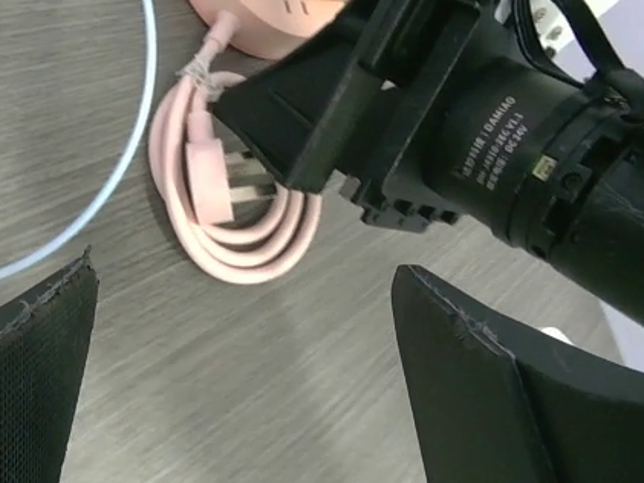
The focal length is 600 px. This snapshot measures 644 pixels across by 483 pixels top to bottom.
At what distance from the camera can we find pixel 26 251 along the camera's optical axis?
0.217 meters

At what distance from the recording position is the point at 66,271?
13.0cm

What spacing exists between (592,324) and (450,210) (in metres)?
0.350

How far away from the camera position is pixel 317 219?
0.312 m

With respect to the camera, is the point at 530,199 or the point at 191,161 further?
the point at 191,161

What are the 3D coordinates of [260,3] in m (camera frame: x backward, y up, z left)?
(-0.292, 0.119, 0.031)

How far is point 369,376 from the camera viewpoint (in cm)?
33.6

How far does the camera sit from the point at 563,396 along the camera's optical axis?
74mm

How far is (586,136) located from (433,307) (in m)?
0.097

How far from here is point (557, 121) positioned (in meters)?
0.190

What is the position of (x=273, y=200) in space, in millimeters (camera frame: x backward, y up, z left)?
(-306, 21, 25)

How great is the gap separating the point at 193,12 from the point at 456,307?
0.241 meters

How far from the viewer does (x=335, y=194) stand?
1.130ft

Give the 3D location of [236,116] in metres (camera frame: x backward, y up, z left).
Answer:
(-0.258, 0.055, 0.038)

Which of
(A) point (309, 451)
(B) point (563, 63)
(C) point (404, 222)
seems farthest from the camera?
(B) point (563, 63)

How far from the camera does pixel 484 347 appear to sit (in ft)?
0.317

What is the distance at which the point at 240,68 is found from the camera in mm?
314

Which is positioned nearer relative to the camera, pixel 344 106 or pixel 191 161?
pixel 344 106

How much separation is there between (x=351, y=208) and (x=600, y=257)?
0.598 feet

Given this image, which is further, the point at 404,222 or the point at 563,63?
the point at 563,63

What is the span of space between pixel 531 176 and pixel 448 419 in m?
0.102

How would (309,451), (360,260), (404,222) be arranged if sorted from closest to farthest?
(404,222) < (309,451) < (360,260)

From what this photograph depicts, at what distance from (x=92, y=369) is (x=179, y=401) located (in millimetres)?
41
